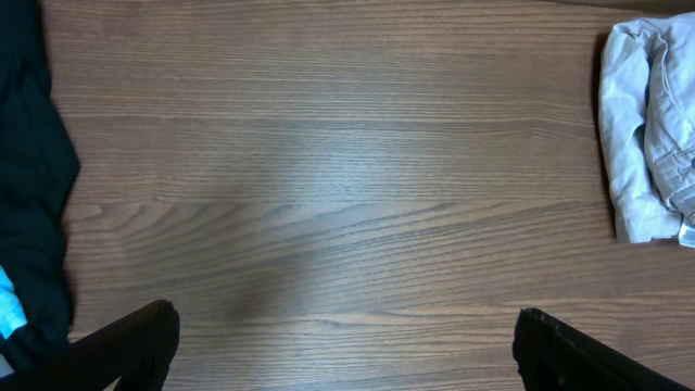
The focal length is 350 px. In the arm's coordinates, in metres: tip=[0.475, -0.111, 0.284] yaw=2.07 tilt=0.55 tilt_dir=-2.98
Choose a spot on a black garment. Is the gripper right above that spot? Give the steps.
Black garment: at (39, 166)
Going straight down, the gripper lands at: (294, 244)
Error right in the image ≈ -0.236 m
Error up in the image ≈ 0.073 m
Image right, in the arm's axes = (cos(yaw), sin(yaw)) = (cos(2.07), sin(2.07)) = (-0.479, 0.878)
Image up, in the arm's axes = (-sin(yaw), cos(yaw)) = (-0.878, -0.479)
Move = error right × image right + error up × image up = -0.236 × (-0.479, 0.878) + 0.073 × (-0.878, -0.479) = (0.049, -0.242) m
Target = tip + move = (0.475, -0.111) + (0.049, -0.242) = (0.524, -0.353) m
Distance to move = √(0.049² + (-0.242)²) = 0.247 m
Lined up (within 0.02 m)? 0.247 ≥ 0.02, so no
